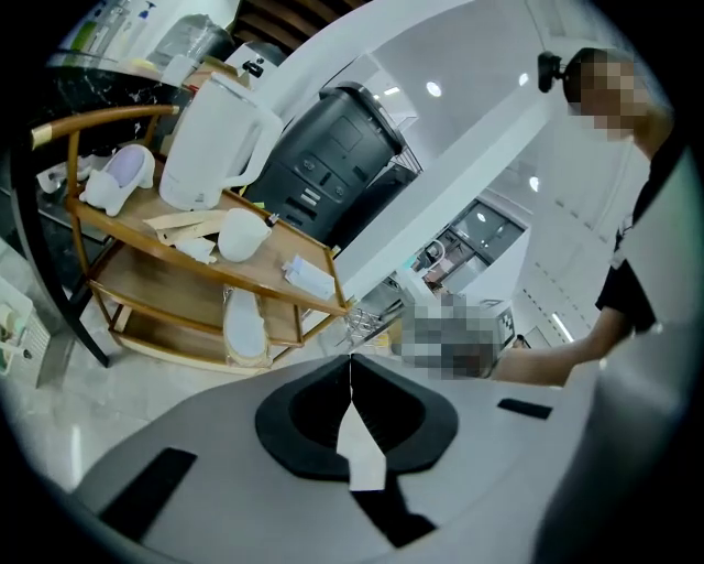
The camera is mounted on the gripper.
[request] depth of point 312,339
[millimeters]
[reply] around 1150 millimeters
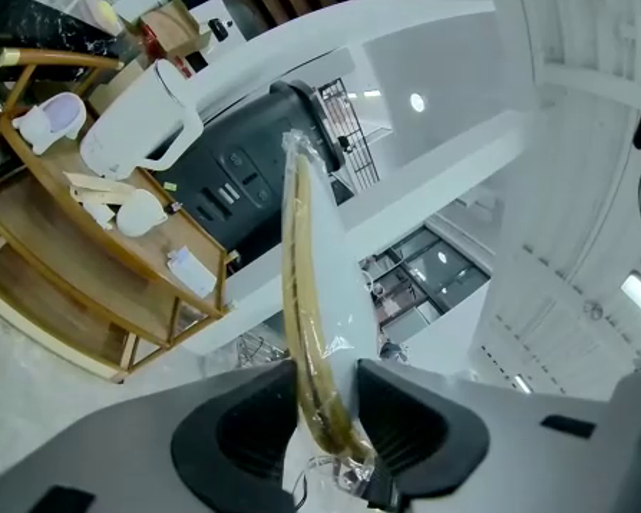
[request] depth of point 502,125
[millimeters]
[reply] around 983 millimeters
